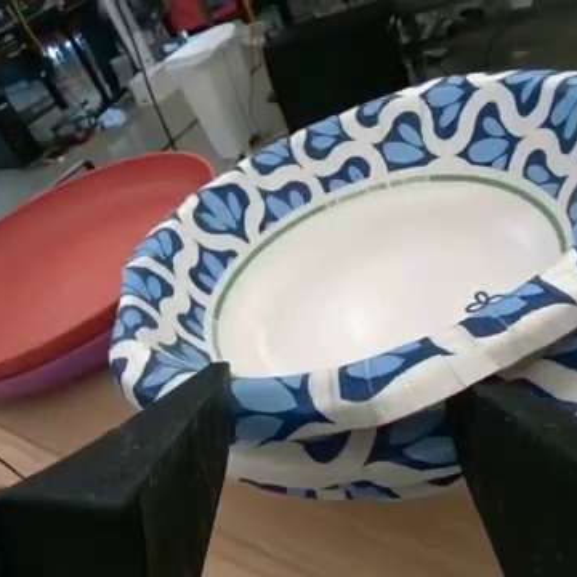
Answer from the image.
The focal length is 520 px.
Question: Lateral offset direction of the orange plate at (16, 302) relative to the TCP: left or right?
Answer: left

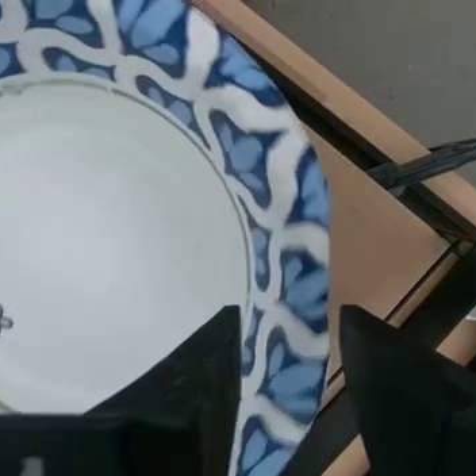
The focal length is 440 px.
Question: Lateral offset direction of the plate at (77, 194) relative to the TCP: left or right?
Answer: left

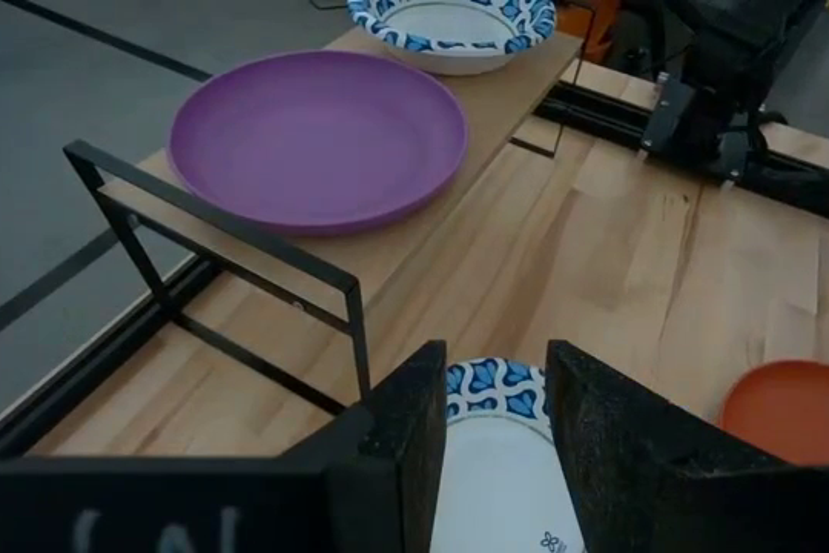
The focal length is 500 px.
Question: Lateral offset direction of the purple plate at (318, 137) relative to the TCP: left or right?
Answer: left

